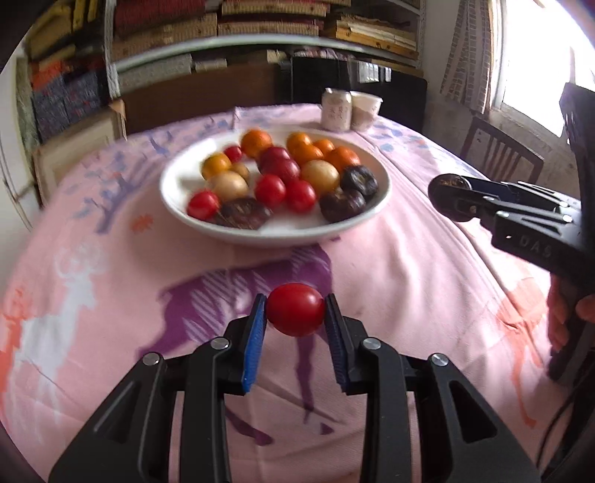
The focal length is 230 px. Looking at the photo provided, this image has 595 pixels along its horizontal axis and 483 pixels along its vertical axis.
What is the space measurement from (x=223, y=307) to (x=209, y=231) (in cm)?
5.6

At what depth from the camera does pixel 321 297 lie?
11.7 cm

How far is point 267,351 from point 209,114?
1163 mm

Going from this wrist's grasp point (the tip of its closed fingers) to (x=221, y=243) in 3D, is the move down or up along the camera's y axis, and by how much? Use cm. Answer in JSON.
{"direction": "up", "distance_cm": 3.6}

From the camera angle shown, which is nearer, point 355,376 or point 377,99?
point 355,376

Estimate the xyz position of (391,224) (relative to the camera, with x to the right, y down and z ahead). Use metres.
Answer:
(0.103, -0.021, 0.227)

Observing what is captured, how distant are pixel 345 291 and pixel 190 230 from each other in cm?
15.4

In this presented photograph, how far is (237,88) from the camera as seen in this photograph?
920 millimetres

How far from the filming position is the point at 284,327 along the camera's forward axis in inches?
4.31

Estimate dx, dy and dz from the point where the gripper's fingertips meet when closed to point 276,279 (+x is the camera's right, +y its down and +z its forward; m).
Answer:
(-0.013, -0.008, 0.044)

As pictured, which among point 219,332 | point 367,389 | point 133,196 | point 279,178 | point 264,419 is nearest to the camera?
point 367,389

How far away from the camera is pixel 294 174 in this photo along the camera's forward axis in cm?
21.9

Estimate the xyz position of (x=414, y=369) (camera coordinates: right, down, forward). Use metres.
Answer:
(0.044, 0.046, 0.066)

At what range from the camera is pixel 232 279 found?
0.172 m

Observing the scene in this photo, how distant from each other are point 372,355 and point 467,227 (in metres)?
0.252

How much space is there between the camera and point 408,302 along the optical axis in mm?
160

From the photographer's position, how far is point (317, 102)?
1026 millimetres

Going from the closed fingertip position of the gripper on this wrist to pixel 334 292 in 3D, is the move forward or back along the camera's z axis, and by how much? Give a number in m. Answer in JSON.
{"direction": "forward", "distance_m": 0.037}

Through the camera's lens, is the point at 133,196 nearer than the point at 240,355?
No

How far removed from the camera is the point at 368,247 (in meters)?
0.202

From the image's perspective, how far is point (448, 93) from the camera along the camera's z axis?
3.281ft

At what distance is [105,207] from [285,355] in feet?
0.997

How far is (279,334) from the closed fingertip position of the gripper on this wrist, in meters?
0.029

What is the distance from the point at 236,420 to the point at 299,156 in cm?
26.3

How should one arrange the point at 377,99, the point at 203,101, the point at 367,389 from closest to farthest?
the point at 367,389
the point at 377,99
the point at 203,101

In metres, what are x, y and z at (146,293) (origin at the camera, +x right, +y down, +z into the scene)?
(-0.121, 0.040, 0.156)
